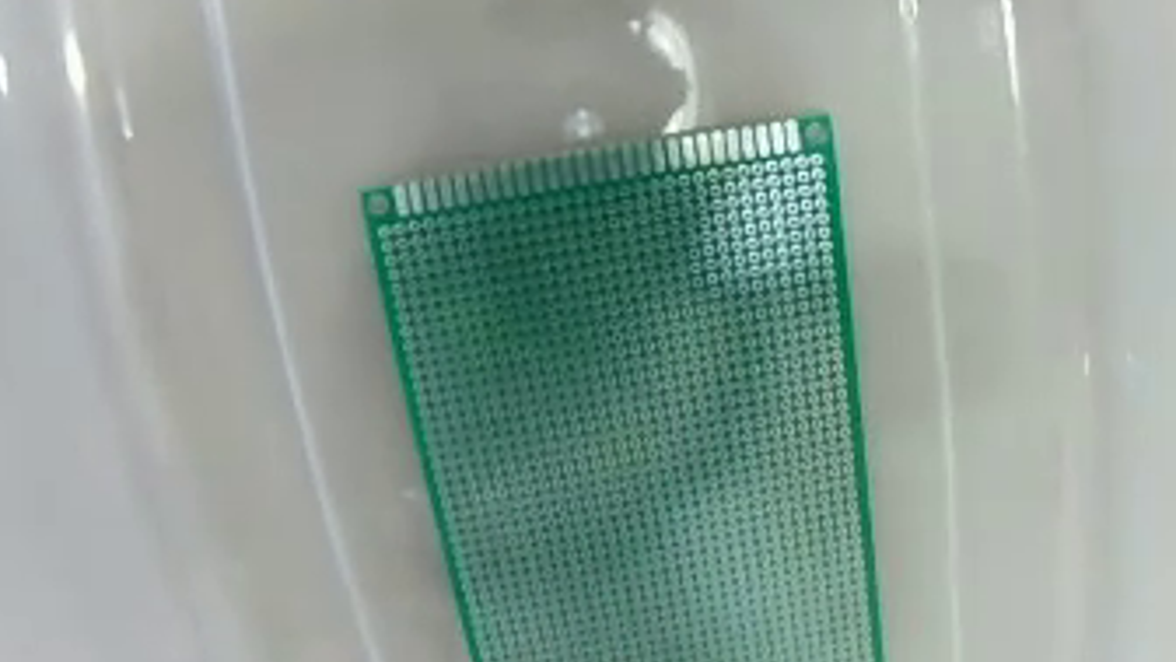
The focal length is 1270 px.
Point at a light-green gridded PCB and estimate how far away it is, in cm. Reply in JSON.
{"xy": [628, 443], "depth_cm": 23.0}
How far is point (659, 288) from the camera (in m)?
0.221
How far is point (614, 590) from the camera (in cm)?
24.0
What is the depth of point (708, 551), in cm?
24.0
